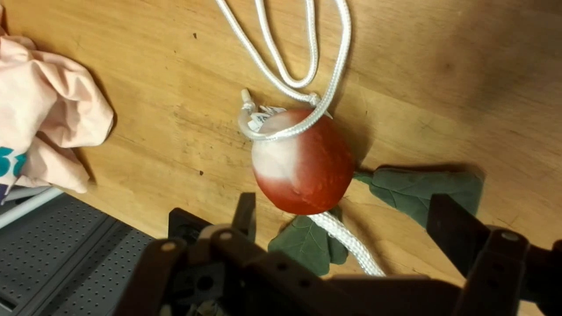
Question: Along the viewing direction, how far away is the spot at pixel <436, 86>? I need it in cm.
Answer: ~22.3 centimeters

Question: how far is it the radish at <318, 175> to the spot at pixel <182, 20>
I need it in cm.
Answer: ~17.6 centimeters

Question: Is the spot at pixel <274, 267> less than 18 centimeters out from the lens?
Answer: yes

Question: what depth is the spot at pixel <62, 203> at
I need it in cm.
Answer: ~110.4 centimeters

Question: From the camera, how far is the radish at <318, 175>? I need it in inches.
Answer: ~8.3 inches

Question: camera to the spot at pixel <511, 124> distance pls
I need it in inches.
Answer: ~8.6 inches

